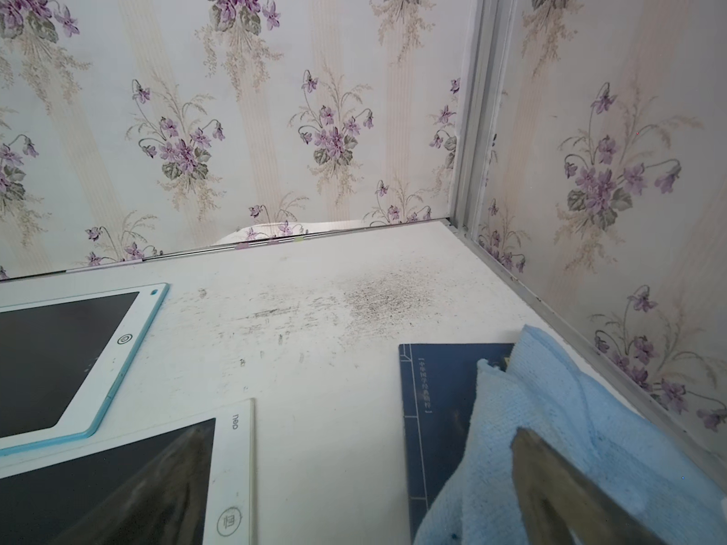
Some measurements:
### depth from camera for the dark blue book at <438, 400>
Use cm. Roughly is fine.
approx. 24 cm

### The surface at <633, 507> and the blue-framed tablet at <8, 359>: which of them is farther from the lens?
the blue-framed tablet at <8, 359>

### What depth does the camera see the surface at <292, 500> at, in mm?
approx. 190 mm

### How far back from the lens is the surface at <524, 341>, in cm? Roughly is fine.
approx. 24 cm

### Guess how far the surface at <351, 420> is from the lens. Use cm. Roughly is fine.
approx. 23 cm

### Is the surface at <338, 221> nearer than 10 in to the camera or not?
no

